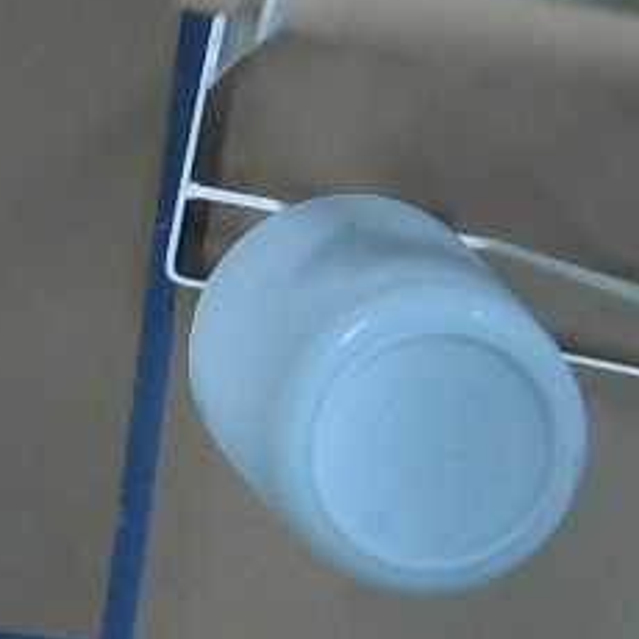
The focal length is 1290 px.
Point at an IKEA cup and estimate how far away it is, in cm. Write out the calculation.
Position in the image: (376, 384)
Opposite edges: (275, 507), (499, 283)
Size in pixels = sqrt((499 - 275)^2 + (507 - 283)^2) = 317 px
Physical size ≈ 5.7 cm
Distance = focal length * physical size / size in pixels = 1290 * 5.7 / 317 = 23.2 cm
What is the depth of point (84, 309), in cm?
38.5
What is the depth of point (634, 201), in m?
0.38
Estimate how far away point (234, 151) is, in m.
0.38
